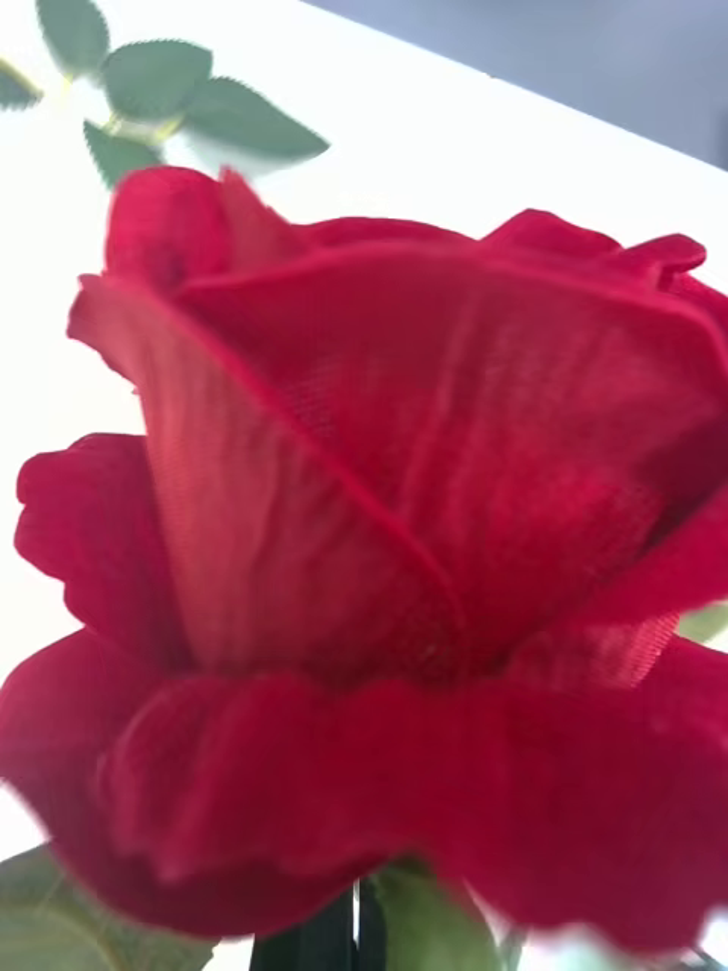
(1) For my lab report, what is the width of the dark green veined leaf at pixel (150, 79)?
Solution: Just about 4.4 cm.
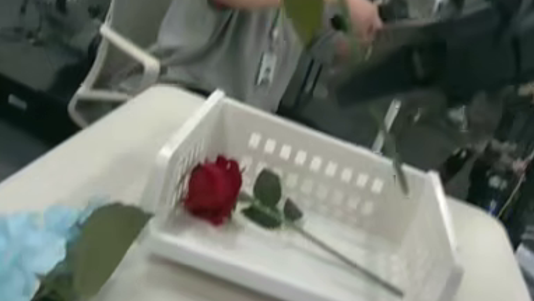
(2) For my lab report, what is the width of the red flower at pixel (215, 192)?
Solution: Just about 6.3 cm.
